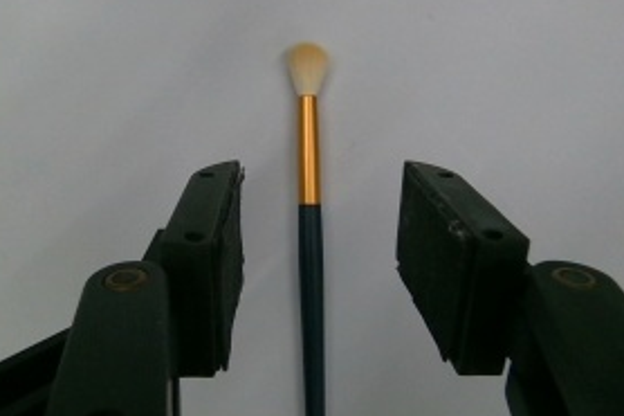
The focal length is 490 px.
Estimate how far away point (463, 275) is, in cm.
7.8
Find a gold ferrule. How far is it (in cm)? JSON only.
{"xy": [308, 100], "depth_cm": 15.8}
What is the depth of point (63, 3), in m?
0.16
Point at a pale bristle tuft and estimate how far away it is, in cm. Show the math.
Location: (308, 59)
Opposite edges: (307, 43), (307, 93)
Span in pixels = 93 − 43 = 50 px
Real span ≈ 1.6 cm
Depth = focal length × real span / span in pixels = 490 × 1.6 / 50 = 15.7 cm
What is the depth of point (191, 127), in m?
0.16
